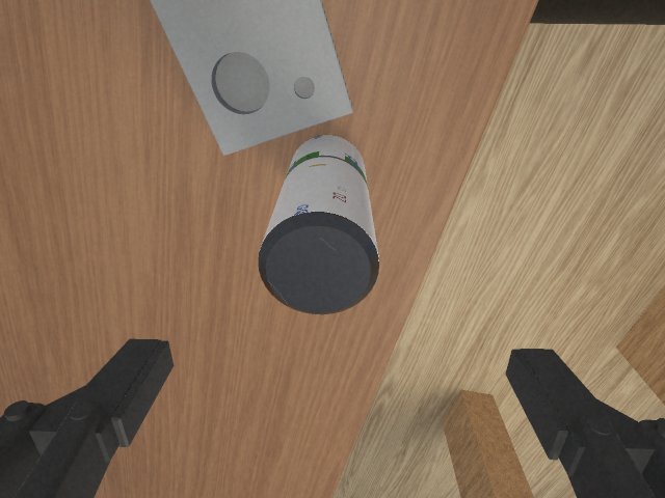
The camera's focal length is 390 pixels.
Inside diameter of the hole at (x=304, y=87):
1.3 cm
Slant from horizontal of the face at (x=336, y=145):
90 deg
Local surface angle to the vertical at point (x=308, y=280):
90 deg
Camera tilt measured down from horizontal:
60 deg
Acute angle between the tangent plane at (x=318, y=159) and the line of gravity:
0 deg
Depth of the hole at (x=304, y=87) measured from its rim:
0.4 cm
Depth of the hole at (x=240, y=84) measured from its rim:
1.0 cm
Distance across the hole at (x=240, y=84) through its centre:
3.5 cm
